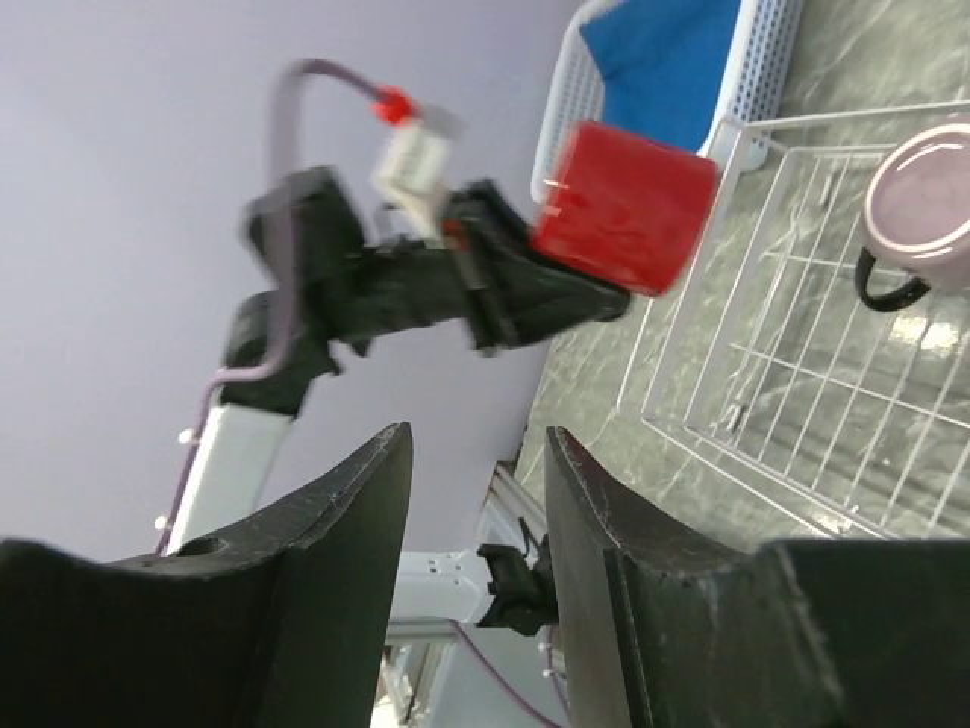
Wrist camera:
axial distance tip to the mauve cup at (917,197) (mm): 199
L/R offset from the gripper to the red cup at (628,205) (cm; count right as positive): 8
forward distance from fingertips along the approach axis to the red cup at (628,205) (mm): 205
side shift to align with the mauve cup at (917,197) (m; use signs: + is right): 0.24
